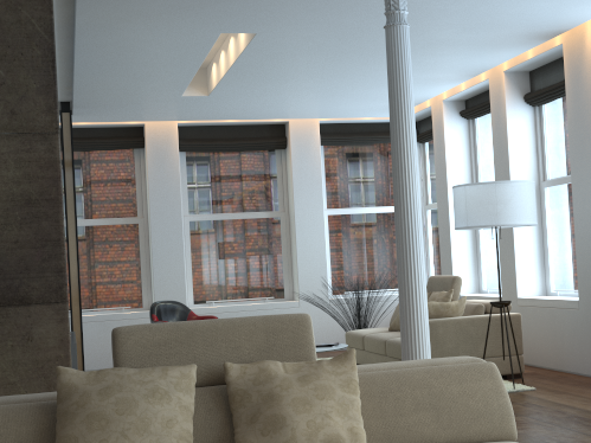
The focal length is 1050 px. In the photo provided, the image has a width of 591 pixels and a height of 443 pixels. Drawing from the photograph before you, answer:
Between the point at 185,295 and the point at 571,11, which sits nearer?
the point at 571,11

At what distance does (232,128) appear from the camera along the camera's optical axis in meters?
13.7

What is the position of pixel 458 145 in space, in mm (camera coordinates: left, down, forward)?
(-1957, -916, 12478)

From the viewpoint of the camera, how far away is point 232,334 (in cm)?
417

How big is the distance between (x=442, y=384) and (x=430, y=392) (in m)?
0.07

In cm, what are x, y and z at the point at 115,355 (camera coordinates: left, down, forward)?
(68, 51, 408)

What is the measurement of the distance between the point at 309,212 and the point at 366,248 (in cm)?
102

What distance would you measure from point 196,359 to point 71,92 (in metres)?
7.52

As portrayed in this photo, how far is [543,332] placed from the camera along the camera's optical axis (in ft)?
32.8

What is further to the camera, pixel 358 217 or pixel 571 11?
pixel 358 217

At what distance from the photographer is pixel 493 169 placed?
11966 mm

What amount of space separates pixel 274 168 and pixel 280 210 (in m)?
0.55

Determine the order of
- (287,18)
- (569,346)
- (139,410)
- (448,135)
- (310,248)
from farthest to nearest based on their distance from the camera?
1. (310,248)
2. (448,135)
3. (569,346)
4. (287,18)
5. (139,410)

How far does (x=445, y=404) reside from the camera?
4170mm

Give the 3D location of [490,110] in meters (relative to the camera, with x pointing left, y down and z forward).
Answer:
(-2.07, -1.18, 11.02)

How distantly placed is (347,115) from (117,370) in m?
9.67

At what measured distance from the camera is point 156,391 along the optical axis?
12.7 ft

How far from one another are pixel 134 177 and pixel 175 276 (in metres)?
1.40

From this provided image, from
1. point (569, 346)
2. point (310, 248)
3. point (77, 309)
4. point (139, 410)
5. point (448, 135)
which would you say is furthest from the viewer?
point (310, 248)

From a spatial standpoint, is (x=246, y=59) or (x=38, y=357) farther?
(x=246, y=59)

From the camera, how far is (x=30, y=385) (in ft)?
20.6

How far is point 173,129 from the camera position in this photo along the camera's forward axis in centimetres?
1333

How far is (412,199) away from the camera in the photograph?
649 cm
